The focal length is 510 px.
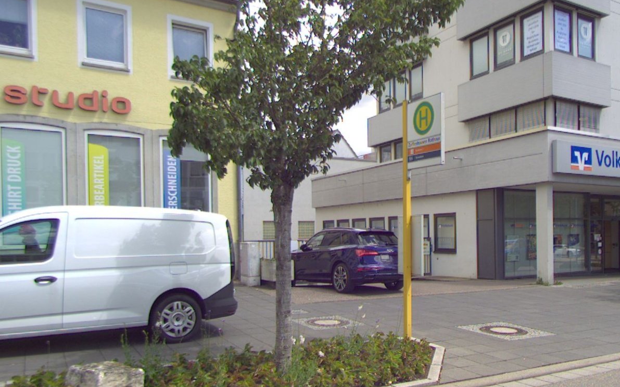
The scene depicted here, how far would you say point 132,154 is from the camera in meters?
14.0

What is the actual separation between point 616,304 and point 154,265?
966 centimetres

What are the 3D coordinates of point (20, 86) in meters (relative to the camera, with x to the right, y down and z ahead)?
(-6.65, -2.34, 12.72)

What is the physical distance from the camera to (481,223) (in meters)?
16.8

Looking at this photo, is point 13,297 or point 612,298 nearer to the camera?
point 13,297

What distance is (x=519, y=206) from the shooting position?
1717 cm

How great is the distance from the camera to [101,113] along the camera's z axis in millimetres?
13535

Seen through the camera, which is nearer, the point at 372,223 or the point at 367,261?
the point at 367,261

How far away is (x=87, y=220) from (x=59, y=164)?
7104mm

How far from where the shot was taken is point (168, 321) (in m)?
7.02

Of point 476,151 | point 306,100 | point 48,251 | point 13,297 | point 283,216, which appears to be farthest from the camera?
point 476,151

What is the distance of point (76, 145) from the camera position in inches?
521

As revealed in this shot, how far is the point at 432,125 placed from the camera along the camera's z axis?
22.2 ft

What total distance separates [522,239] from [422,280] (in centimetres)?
508

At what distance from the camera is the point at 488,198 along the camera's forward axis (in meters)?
16.6

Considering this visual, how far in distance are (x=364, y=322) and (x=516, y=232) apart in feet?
35.1

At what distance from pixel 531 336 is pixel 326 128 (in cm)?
480

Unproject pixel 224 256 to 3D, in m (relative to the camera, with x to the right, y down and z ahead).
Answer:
(-1.23, 0.89, 7.54)

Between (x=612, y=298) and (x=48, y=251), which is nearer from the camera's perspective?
(x=48, y=251)

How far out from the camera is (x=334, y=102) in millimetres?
5714

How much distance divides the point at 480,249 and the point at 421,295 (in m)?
6.24

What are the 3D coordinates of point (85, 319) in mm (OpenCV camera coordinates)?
(-2808, 1535, 6596)

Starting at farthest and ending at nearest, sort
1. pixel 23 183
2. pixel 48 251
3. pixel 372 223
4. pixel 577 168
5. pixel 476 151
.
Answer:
pixel 372 223
pixel 476 151
pixel 577 168
pixel 23 183
pixel 48 251
